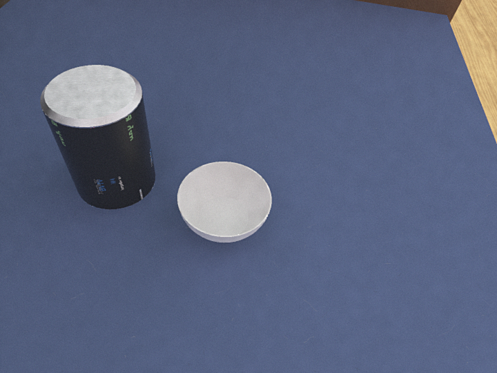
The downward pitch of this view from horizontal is 51°.
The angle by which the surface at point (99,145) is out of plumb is 0°.
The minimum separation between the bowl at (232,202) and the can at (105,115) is 3.6 centimetres.
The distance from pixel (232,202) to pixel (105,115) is 14.0 centimetres.
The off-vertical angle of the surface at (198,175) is 15°.
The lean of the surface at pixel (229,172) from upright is 20°.
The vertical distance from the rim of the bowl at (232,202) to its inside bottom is 3.1 centimetres.
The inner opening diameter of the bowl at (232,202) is 7.9 centimetres.
